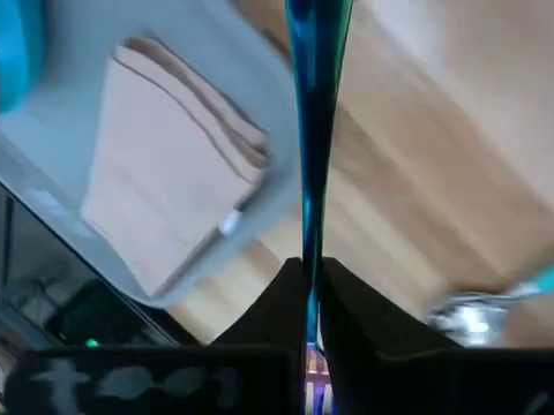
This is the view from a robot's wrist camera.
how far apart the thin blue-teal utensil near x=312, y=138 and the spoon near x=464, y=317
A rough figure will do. 22 cm
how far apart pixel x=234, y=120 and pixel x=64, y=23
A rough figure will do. 15 cm
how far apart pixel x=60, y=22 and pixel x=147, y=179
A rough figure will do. 13 cm
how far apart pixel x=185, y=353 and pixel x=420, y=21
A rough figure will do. 19 cm
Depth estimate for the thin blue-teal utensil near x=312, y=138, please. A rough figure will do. 9 cm
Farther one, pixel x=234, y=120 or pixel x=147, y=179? Pixel x=147, y=179
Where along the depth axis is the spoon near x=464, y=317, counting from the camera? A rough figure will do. 25 cm
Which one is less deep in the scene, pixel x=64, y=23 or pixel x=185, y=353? Pixel x=185, y=353
